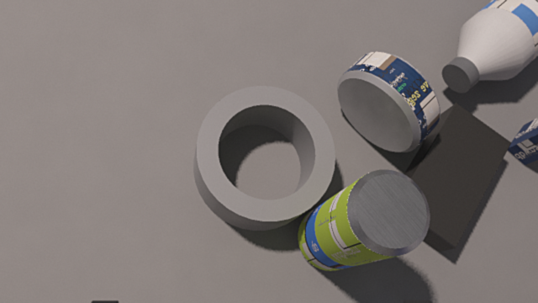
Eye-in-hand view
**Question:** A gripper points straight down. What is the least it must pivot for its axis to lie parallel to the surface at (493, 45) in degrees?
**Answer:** 58

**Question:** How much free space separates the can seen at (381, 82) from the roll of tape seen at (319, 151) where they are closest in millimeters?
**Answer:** 36

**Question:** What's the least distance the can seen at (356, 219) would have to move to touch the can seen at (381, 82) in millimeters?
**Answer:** 63

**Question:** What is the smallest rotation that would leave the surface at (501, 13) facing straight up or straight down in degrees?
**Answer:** 33

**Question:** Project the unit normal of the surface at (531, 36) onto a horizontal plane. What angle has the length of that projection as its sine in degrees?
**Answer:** 26

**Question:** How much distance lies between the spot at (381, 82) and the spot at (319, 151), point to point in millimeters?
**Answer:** 71

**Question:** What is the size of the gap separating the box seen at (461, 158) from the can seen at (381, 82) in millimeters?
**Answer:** 10

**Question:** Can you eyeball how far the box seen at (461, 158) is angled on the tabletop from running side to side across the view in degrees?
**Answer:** 56

